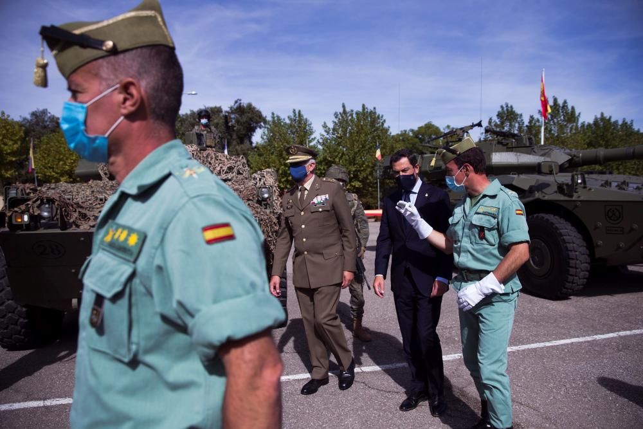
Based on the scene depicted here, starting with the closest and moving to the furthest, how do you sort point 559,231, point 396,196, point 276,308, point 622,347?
point 276,308
point 396,196
point 622,347
point 559,231

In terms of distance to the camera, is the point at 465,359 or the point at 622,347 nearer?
the point at 465,359

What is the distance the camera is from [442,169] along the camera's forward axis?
31.3 feet

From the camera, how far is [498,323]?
2979mm

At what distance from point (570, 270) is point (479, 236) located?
14.0ft

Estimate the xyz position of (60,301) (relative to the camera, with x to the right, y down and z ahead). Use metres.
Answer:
(-2.48, 0.83, 4.59)

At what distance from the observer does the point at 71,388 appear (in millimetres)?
4207

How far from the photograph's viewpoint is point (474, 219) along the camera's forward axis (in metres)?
3.13

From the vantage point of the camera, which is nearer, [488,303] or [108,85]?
[108,85]

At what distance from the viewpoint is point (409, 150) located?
3967 millimetres

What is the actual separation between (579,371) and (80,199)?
492 centimetres

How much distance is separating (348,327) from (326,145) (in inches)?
891

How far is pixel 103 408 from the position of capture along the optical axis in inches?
44.2

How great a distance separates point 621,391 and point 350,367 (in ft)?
7.06

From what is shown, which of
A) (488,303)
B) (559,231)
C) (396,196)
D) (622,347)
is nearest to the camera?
(488,303)

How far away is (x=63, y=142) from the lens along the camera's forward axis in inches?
1452

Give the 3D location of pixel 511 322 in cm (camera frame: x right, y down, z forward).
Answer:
(120, 68, 305)

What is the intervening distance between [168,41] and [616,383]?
433 cm

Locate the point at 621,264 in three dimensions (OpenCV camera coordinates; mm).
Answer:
(4373, 722, 7023)

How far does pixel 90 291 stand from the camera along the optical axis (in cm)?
116

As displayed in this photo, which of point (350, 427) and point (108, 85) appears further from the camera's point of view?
point (350, 427)

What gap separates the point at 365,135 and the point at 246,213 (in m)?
27.2

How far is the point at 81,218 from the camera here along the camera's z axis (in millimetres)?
4590
